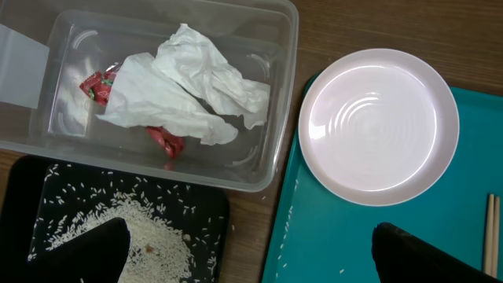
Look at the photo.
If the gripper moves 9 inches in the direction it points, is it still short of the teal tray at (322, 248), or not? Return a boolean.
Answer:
False
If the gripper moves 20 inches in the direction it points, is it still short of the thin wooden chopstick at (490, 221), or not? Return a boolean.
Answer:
False
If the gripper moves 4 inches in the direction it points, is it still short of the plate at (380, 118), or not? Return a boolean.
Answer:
True
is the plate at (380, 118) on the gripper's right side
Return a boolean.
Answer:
True
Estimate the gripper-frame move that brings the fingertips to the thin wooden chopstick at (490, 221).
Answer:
Right by 11.6 inches, down by 6.0 inches, forward by 6.6 inches
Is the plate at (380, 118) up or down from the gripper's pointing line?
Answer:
Down
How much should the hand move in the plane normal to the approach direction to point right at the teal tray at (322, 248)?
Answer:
Right by 3.5 inches, down by 7.5 inches
